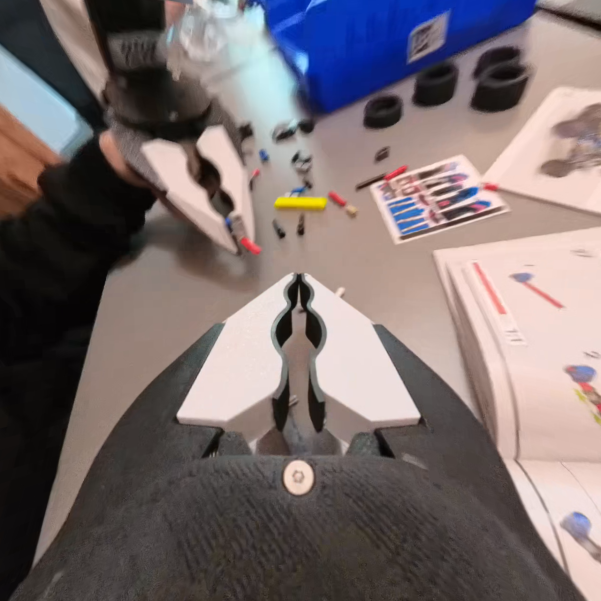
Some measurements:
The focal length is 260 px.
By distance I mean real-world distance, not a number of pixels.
I'd like to know the distance between the spot at (205, 284) and the spot at (5, 443).

~17.9 cm

What depth would a depth sensor at the camera report for the spot at (88, 443)?

Estimated at 20.2 cm.

Please report the distance between the lens and the spot at (103, 29).

15.6 cm, roughly.

Estimate the camera's range to the spot at (51, 448).

It's 20.4 cm away.

